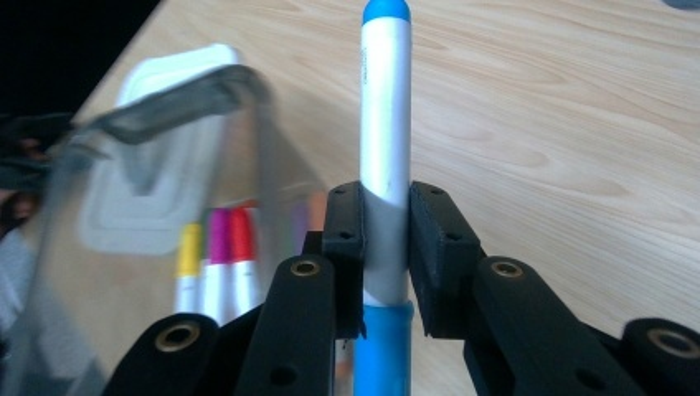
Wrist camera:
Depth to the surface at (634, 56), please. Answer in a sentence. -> The camera is 252 mm from the surface at (634, 56).
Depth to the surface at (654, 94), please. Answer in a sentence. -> The camera is 240 mm from the surface at (654, 94).
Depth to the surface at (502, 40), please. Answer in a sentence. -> The camera is 293 mm from the surface at (502, 40).
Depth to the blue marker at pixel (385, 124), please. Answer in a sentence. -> The camera is 95 mm from the blue marker at pixel (385, 124).
